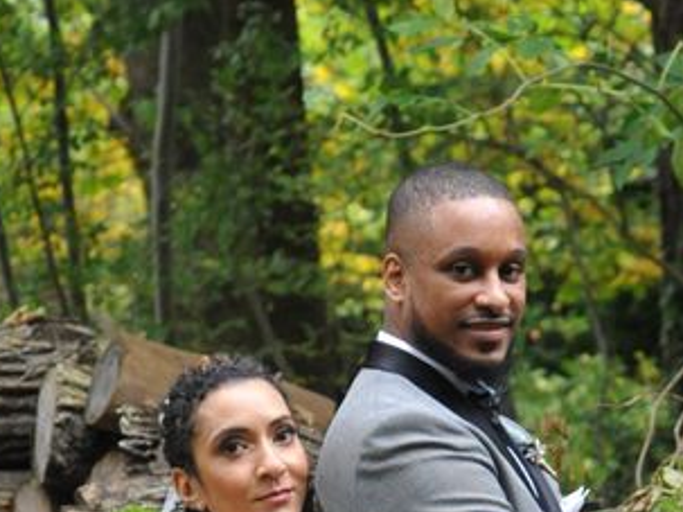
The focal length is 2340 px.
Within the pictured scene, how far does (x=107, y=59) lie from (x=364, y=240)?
1.88 meters

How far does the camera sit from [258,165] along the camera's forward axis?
35.1 ft

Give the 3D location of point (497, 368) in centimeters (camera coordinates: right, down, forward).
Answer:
(24, 18, 365)

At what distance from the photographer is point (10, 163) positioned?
1151 cm

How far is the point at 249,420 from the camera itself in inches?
151

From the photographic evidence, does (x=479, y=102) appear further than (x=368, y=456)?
Yes

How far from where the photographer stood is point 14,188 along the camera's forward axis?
11.2m

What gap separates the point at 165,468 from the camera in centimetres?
616

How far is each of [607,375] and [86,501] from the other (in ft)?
16.7

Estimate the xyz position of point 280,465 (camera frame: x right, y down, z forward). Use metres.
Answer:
(-0.10, 0.34, 3.78)

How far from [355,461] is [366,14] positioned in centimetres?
723

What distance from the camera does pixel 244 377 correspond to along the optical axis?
3903 mm

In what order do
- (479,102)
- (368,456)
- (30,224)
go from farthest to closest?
(30,224), (479,102), (368,456)

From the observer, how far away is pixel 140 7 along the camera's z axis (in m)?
10.9

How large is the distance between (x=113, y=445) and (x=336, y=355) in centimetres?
470

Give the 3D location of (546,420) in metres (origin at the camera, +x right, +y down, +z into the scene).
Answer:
(0.48, 0.39, 5.52)

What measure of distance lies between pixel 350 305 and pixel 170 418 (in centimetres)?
757

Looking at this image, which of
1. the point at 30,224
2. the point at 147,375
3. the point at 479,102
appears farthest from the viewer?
the point at 30,224

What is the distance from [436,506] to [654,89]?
11.3 feet

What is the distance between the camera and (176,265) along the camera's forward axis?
10793 millimetres

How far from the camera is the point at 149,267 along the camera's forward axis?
1081 cm

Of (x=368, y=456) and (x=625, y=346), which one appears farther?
(x=625, y=346)

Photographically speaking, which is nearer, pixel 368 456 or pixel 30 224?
pixel 368 456
